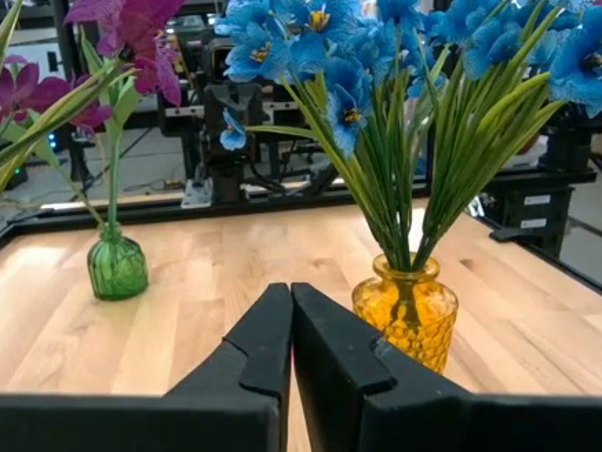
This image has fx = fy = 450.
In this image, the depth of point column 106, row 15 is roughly 9 centimetres.
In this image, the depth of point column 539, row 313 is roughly 45 centimetres.
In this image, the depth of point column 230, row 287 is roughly 51 centimetres.
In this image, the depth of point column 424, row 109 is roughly 31 centimetres.
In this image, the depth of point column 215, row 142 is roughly 69 centimetres.
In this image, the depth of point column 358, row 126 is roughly 21 centimetres.
